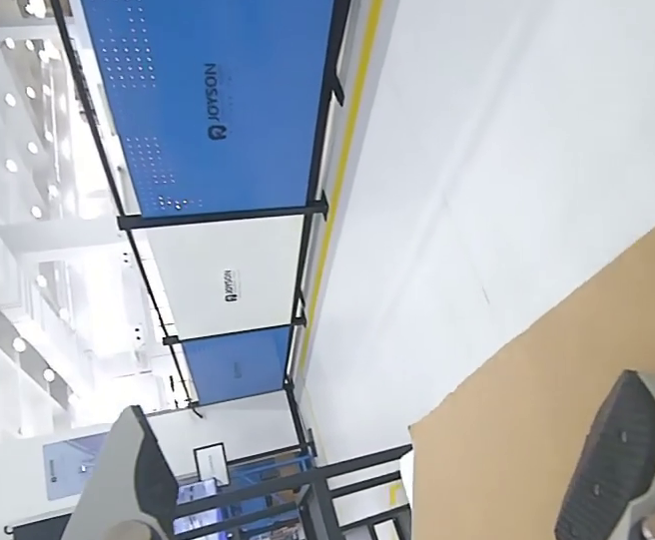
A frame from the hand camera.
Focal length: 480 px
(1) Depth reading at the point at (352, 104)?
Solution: 8.6 feet
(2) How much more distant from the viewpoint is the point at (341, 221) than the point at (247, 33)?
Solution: 2.7 feet
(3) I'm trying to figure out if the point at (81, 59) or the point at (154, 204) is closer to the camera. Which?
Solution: the point at (81, 59)
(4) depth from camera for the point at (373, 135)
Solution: 7.9 feet
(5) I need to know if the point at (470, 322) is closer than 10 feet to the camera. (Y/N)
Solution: Y
